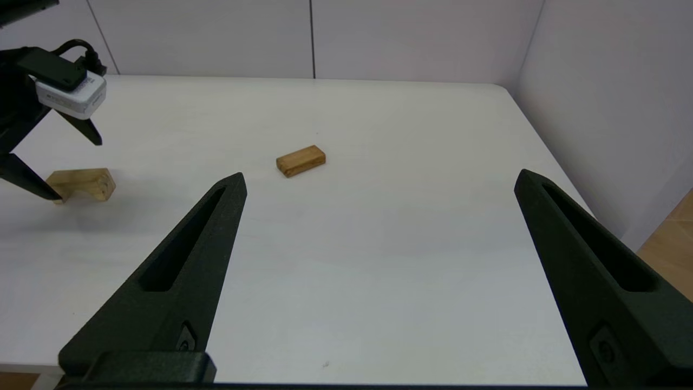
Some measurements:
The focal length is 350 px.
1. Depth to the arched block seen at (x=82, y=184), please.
43.8cm.
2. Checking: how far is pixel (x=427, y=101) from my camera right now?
65.4cm.
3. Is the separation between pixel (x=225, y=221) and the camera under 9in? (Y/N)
Y.
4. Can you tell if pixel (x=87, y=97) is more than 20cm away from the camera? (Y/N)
Y.
